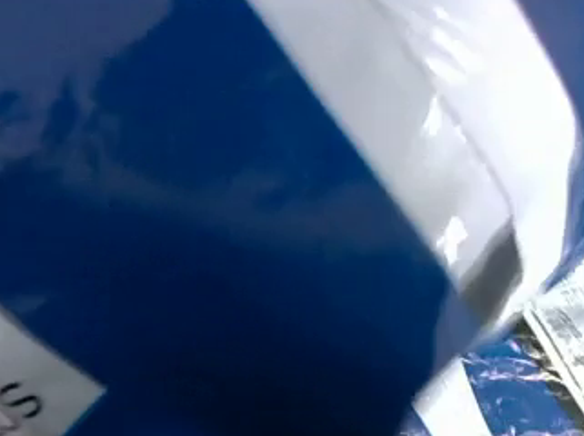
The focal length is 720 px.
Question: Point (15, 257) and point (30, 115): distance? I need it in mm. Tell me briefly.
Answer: Estimated: 13 mm.

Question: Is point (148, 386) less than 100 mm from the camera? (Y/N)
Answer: Y

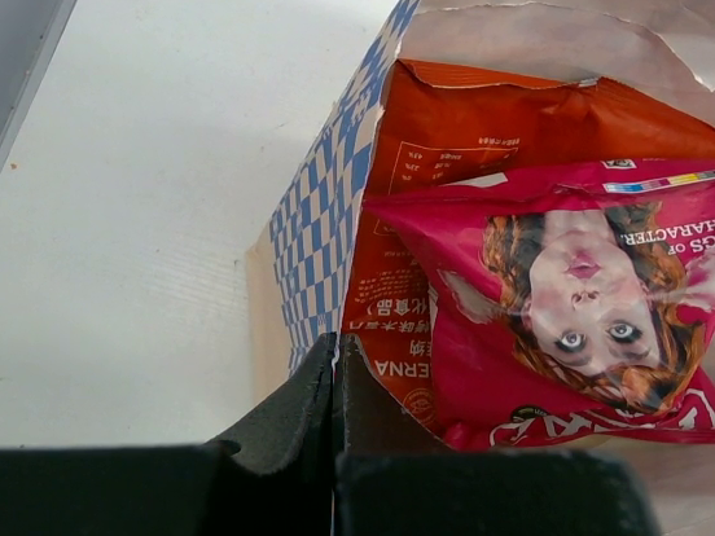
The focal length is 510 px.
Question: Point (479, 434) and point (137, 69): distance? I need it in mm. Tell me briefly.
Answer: Estimated: 354 mm.

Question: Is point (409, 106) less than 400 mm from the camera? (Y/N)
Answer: Y

